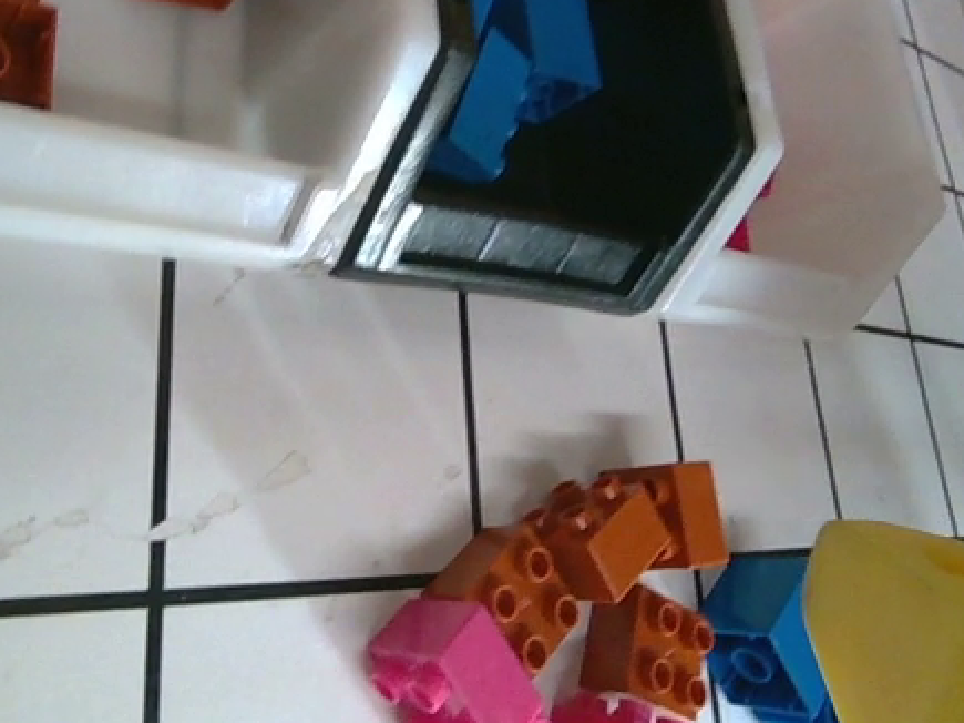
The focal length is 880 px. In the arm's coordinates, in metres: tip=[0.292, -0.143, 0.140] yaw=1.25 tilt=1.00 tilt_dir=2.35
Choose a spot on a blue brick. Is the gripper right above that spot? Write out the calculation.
Blue brick: pixel (763, 668)
Spot straight below the gripper: (38, 577)
Gap right in the image ~ 0.229 m
Gap up in the image ~ -0.026 m
Image right, in the arm's axes = (cos(yaw), sin(yaw)) = (cos(1.25), sin(1.25)) = (0.315, 0.949)
Image up, in the arm's axes = (-sin(yaw), cos(yaw)) = (-0.949, 0.315)
Move = gap right * image right + gap up * image up = 0.229 * (0.315, 0.949) + (-0.026) * (-0.949, 0.315) = (0.097, 0.209) m
Goal = tip + move = (0.292, -0.143) + (0.097, 0.209) = (0.389, 0.066) m
Distance to move = sqrt(0.097**2 + 0.209**2) = 0.230 m
Lined up (within 0.02 m)? 0.230 >= 0.02, so no
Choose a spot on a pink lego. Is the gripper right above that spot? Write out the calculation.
Pink lego: pixel (444, 664)
Spot straight below the gripper: (38, 577)
Gap right in the image ~ 0.087 m
Gap up in the image ~ -0.018 m
Image right, in the arm's axes = (cos(yaw), sin(yaw)) = (cos(1.25), sin(1.25)) = (0.315, 0.949)
Image up, in the arm's axes = (-sin(yaw), cos(yaw)) = (-0.949, 0.315)
Move = gap right * image right + gap up * image up = 0.087 * (0.315, 0.949) + (-0.018) * (-0.949, 0.315) = (0.044, 0.077) m
Goal = tip + move = (0.292, -0.143) + (0.044, 0.077) = (0.336, -0.066) m
Distance to move = sqrt(0.044**2 + 0.077**2) = 0.089 m
Lined up (within 0.02 m)? 0.089 >= 0.02, so no
